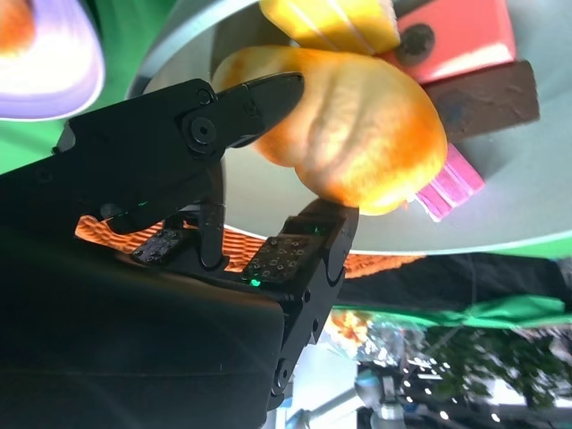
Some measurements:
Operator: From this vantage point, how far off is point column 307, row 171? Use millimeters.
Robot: ~124 millimeters
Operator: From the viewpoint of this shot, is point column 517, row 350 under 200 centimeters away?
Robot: No
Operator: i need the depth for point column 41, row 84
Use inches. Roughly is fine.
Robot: ~8 inches
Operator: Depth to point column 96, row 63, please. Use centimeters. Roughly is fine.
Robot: ~19 centimeters
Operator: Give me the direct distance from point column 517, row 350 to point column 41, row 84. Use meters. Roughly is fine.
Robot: ~4.65 meters
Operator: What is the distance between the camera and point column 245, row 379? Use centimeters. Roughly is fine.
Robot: ~7 centimeters
